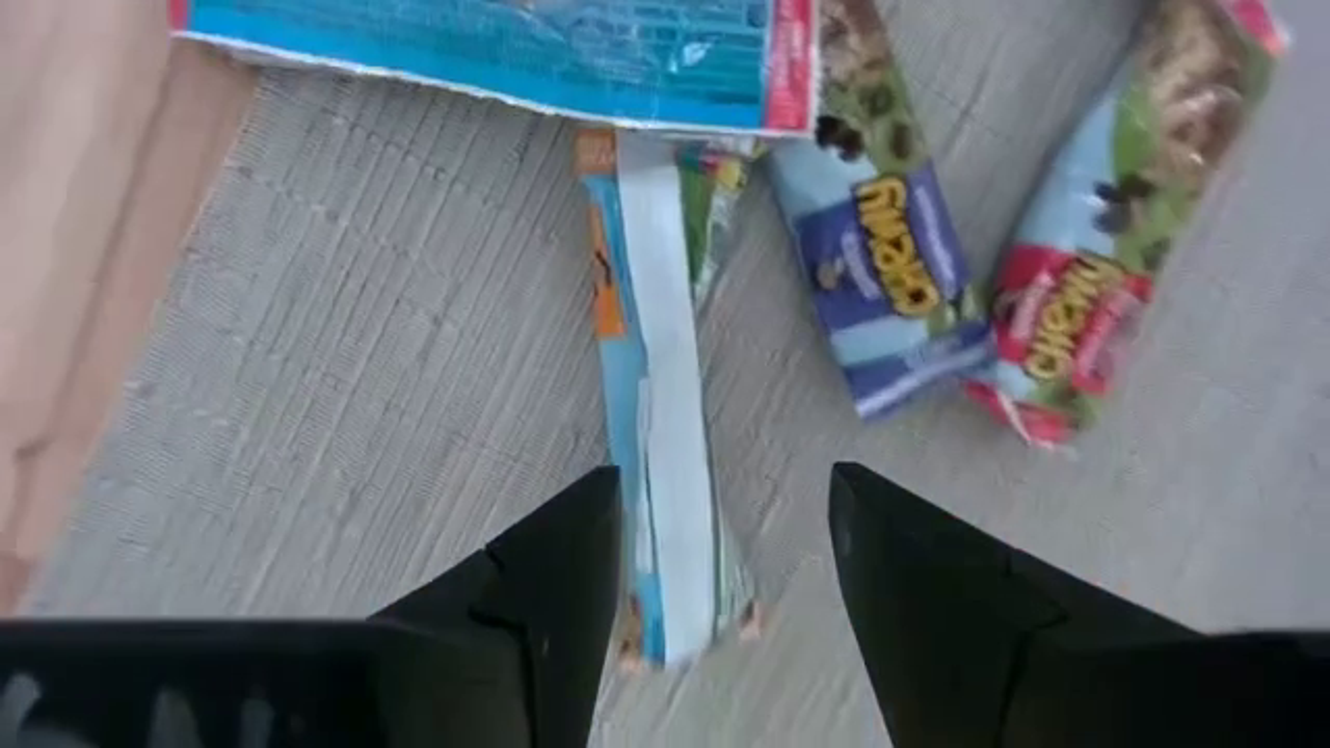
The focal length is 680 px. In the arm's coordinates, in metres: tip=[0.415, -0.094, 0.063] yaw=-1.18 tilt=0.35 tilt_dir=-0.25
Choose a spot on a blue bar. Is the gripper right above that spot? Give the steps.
Blue bar: at (668, 416)
Going straight down, the gripper lands at: (670, 448)
Error right in the picture ~ 0.000 m
Error up in the picture ~ 0.008 m
Picture right, in the arm's axes = (cos(yaw), sin(yaw)) = (cos(-1.18), sin(-1.18)) = (0.381, -0.925)
Picture up, in the arm's axes = (-sin(yaw), cos(yaw)) = (0.925, 0.381)
Move = error right * picture right + error up * picture up = 0.000 * (0.381, -0.925) + 0.008 * (0.925, 0.381) = (0.007, 0.003) m
Target = tip + move = (0.415, -0.094) + (0.007, 0.003) = (0.422, -0.091) m
Length of the move = sqrt(0.007**2 + 0.003**2) = 0.008 m
Lined up (within 0.02 m)? 0.008 < 0.02, so yes
